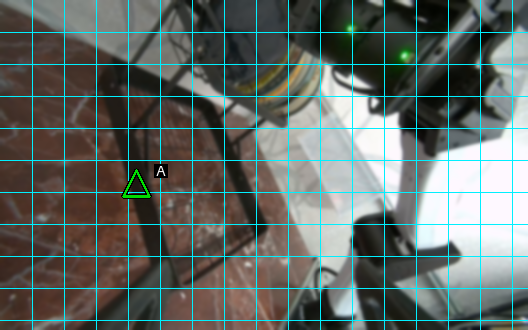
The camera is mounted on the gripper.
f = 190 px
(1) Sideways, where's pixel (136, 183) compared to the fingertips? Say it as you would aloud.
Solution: left: twenty centimetres
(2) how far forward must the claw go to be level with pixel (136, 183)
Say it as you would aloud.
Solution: nineteen centimetres
